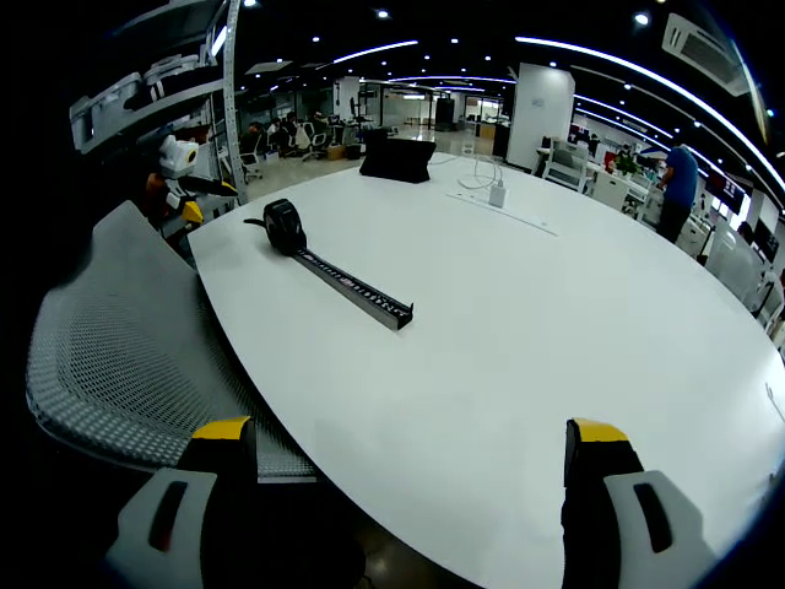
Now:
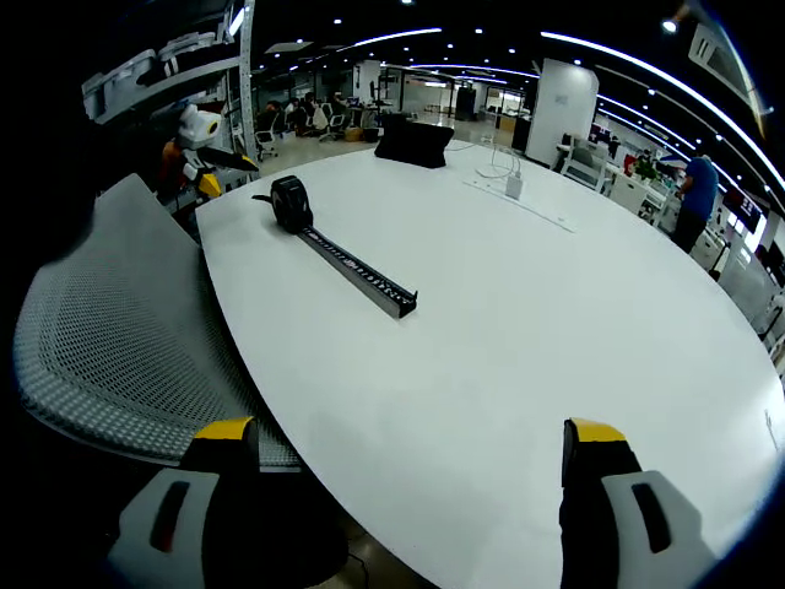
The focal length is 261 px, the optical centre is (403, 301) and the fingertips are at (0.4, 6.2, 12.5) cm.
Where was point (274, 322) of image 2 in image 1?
[276, 340]
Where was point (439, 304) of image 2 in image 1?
[434, 315]
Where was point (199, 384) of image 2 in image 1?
[206, 400]
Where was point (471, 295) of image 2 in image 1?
[463, 303]
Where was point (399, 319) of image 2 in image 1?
[398, 331]
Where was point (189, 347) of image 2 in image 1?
[194, 366]
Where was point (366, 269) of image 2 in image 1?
[362, 286]
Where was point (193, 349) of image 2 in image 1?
[198, 367]
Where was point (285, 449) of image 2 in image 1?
[300, 460]
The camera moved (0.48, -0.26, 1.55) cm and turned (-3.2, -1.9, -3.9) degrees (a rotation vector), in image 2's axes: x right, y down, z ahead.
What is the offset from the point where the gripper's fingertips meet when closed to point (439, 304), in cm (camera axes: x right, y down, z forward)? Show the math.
Match in image 1: (434, 315)
Lens distortion: small
Corrected for the turn = (434, 315) rotated by (3.2, 1.9, 3.9) degrees = (442, 303)
Parallax in x = 442 − 439 = 3 px, too small to triangulate
Depth ≈ 29.2 cm
Right of the camera = (x − centre x) × depth / focal length = (439 − 403) × 29.2 / 261 = 4.0 cm
Down from the camera = (y − centre y) × depth / focal length = (304 − 301) × 29.2 / 261 = 0.3 cm
From the fingertips = (right, down, depth) − fingertips = (4.0, 0.3, 29.2) − (0.4, 6.2, 12.5) = (3.6, -5.9, 16.7) cm
Is that point where the fingertips would close? no
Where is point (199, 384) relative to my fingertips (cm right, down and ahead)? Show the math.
Match in image 1: (206, 400)
Lens distortion: too large to triangulate
Depth ≈ 17.9 cm
Right of the camera ≈ -19.1 cm
Down from the camera ≈ 7.8 cm
From the fingertips = (right, down, depth) − fingertips = (-19.1, 7.8, 17.9) − (0.4, 6.2, 12.5) = (-19.5, 1.6, 5.4) cm
Is that point where the fingertips would close? no
